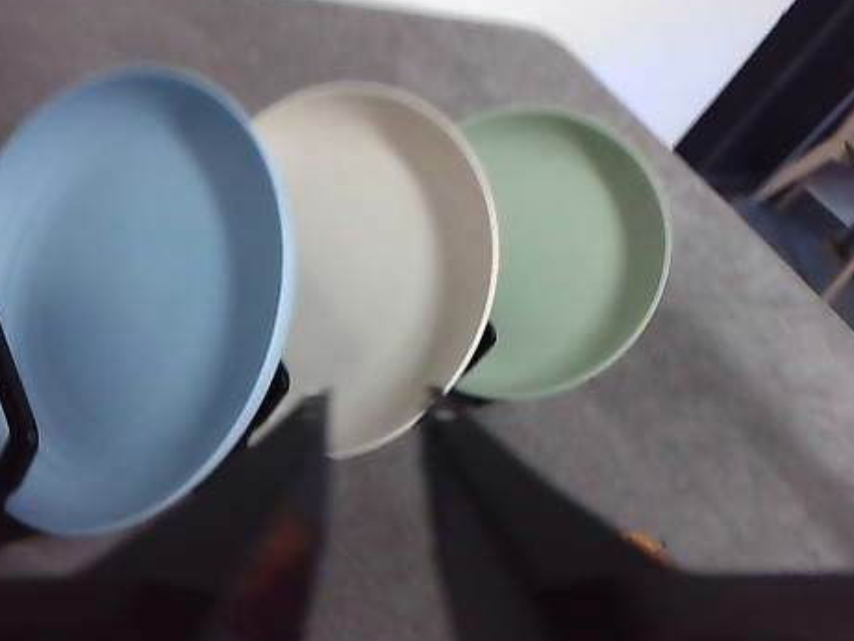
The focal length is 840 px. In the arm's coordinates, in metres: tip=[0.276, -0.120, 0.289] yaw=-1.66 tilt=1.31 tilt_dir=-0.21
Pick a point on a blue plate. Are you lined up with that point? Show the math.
Blue plate: pixel (123, 293)
Spot straight below the gripper: below the image
Gap right in the image ≈ -0.045 m
Gap up in the image ≈ 0.208 m
Image right, in the arm's axes = (cos(yaw), sin(yaw)) = (cos(-1.66), sin(-1.66)) = (-0.089, -0.996)
Image up, in the arm's axes = (-sin(yaw), cos(yaw)) = (0.996, -0.089)
Move = gap right × image right + gap up × image up = -0.045 × (-0.089, -0.996) + 0.208 × (0.996, -0.089) = (0.211, 0.026) m
Goal = tip + move = (0.276, -0.120) + (0.211, 0.026) = (0.487, -0.094) m
Distance to move = √(0.211² + 0.026²) = 0.213 m
Lined up (within 0.02 m)? 0.213 ≥ 0.02, so no
